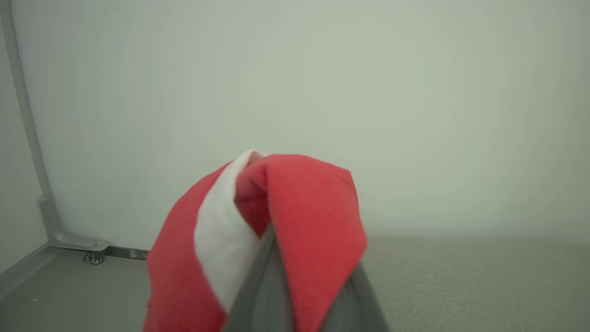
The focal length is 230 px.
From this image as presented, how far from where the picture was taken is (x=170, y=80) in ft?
2.144

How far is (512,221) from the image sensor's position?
0.759m

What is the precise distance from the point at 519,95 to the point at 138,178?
46.84 inches

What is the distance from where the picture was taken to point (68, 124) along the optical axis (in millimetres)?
718

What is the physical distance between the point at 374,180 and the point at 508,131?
0.404 metres

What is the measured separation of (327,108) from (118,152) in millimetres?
690

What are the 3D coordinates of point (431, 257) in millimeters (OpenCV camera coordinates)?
(301, 162, 502)

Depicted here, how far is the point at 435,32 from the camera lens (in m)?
0.559

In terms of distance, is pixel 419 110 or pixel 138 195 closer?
pixel 419 110

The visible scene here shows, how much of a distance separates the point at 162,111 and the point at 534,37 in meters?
1.039

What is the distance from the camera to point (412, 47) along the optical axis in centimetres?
57.8

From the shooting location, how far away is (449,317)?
1.201 ft

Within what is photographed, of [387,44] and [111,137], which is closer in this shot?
[387,44]

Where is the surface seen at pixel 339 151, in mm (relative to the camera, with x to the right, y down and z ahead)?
(135, -103, 701)

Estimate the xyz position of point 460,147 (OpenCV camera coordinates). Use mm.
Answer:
(489, -112, 670)

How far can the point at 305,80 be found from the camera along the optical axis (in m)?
0.630

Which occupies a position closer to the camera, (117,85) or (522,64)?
(522,64)

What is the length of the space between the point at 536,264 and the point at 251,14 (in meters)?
0.925

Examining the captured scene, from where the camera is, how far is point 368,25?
56.6 centimetres

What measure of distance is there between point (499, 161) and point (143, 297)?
1191 millimetres

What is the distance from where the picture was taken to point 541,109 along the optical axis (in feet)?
2.005
